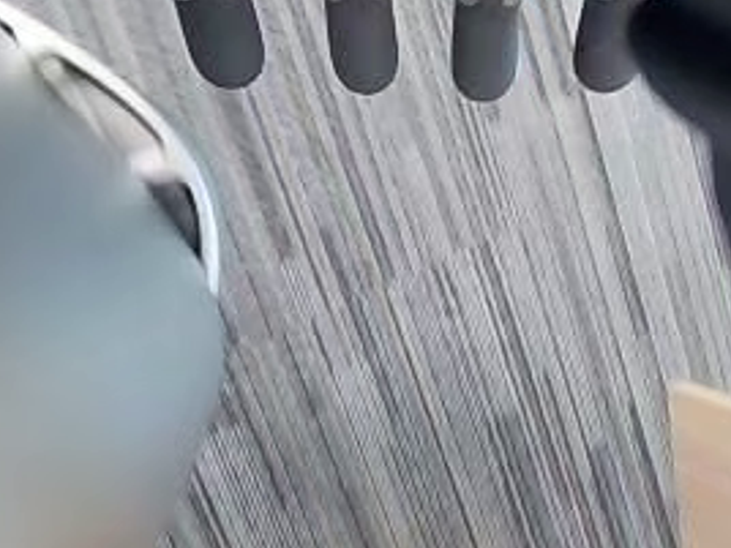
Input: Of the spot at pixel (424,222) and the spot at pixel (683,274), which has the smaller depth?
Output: spot at pixel (424,222)
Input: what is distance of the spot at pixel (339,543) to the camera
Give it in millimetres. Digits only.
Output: 690
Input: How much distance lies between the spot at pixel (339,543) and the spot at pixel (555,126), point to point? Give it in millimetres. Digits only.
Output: 396
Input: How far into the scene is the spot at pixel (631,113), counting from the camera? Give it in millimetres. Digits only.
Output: 746
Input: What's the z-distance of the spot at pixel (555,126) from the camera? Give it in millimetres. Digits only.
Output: 718
